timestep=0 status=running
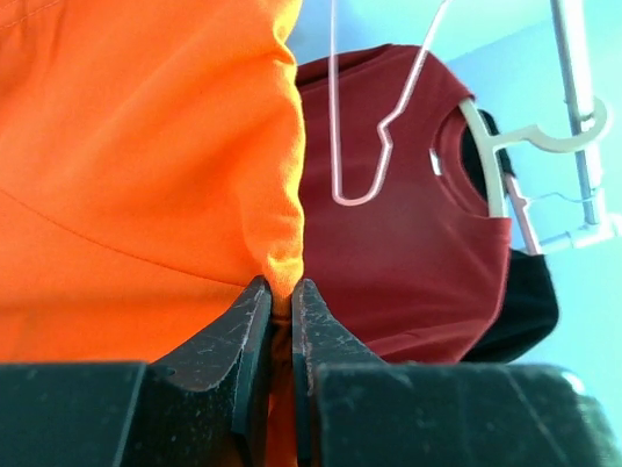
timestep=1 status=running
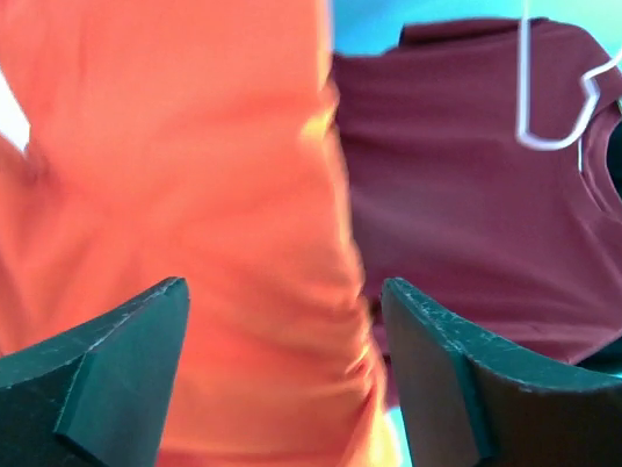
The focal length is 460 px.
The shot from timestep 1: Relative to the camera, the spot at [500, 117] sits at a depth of 21.4 inches.
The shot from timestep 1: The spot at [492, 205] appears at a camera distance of 19.5 inches.
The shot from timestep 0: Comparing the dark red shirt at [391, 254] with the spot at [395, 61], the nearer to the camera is the dark red shirt at [391, 254].
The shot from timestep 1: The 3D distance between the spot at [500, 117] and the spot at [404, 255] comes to 8.2 inches.
